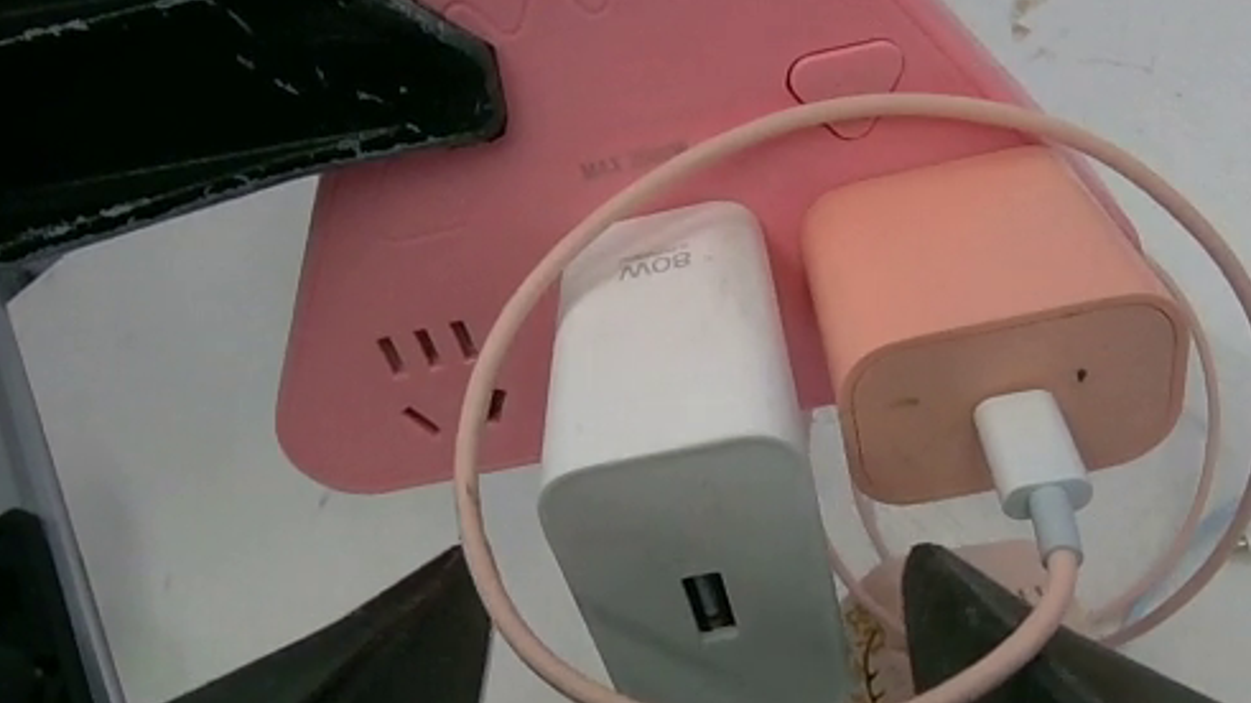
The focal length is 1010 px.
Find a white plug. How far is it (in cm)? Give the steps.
Location: (676, 503)
Edge pixels: (540, 501), (805, 452)
Apparent size = sqrt((805 - 540)^2 + (501 - 452)^2) = 269 px
Physical size: about 2.9 cm
Distance = focal length * physical size / apparent size = 1010 * 2.9 / 269 = 10.9 cm
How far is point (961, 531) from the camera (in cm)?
32.3
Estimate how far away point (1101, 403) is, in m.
0.12
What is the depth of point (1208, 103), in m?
0.35
